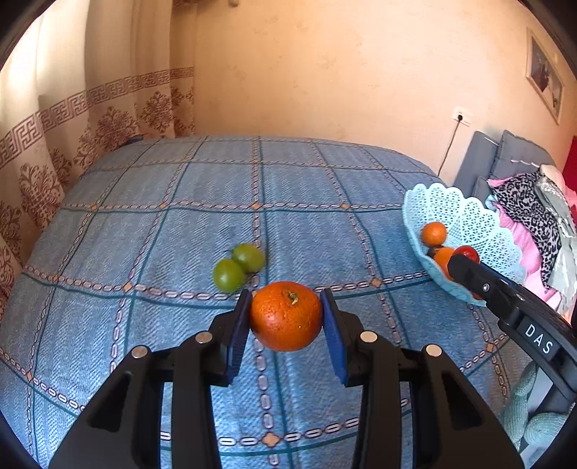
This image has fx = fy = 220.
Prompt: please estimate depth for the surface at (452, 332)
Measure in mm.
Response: 176 millimetres

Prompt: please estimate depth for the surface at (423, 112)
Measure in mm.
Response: 933 millimetres

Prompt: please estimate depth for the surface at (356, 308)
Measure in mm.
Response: 200 millimetres

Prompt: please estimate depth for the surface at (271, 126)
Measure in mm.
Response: 1012 millimetres

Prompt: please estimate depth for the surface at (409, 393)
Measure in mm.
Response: 136 millimetres

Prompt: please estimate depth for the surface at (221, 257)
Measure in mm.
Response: 225 millimetres

